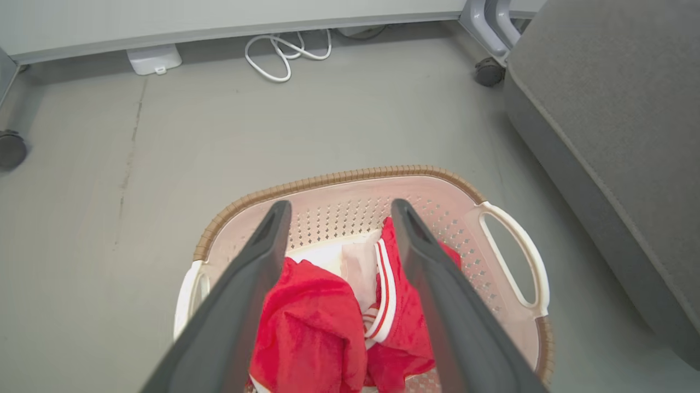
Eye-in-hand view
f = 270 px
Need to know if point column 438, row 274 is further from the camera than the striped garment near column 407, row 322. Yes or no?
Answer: no
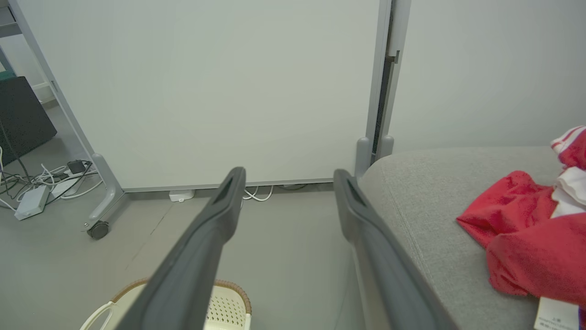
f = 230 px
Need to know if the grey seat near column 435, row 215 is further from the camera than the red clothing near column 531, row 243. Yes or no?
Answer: yes
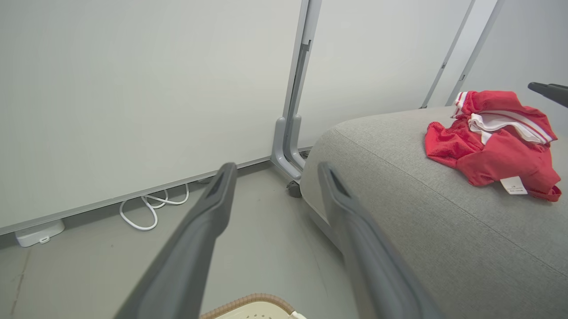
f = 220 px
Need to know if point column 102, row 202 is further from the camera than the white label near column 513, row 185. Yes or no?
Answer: yes
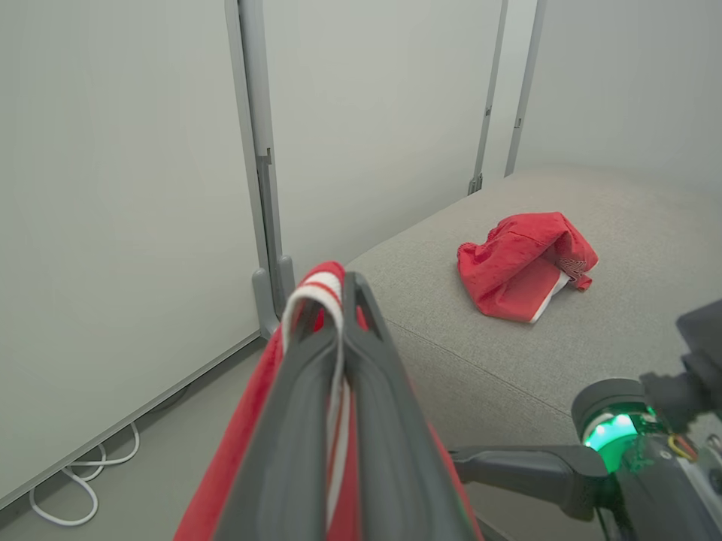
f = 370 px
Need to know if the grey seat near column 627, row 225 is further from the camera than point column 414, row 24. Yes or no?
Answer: no
